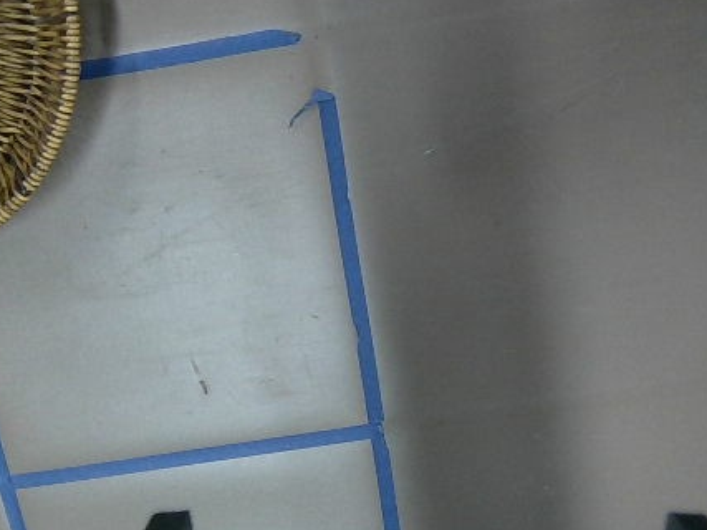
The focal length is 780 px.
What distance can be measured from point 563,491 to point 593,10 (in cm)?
28.9

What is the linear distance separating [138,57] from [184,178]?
0.069 m

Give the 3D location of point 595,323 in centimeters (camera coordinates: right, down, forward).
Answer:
(14.4, 3.5, 46.0)

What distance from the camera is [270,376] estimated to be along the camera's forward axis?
1.543 ft

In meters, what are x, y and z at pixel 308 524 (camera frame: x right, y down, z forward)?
(-0.029, 0.167, 0.495)

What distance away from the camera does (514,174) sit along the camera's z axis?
43.8 cm

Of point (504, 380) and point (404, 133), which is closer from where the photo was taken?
point (404, 133)

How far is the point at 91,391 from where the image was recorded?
473mm

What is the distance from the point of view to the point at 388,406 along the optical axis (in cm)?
47.4

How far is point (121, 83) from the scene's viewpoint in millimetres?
427

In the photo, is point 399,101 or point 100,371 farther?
point 100,371

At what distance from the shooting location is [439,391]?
472mm

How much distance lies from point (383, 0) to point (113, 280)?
8.71 inches

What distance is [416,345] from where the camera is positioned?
0.465m

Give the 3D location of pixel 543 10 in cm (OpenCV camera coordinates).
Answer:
(10.2, -13.6, 41.6)

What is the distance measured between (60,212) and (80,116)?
5.7 centimetres

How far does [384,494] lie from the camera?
49.0 centimetres

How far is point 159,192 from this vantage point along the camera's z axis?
44.2 cm

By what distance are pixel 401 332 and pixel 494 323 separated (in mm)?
56

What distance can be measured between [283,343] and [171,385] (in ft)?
0.244

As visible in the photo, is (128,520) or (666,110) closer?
(666,110)
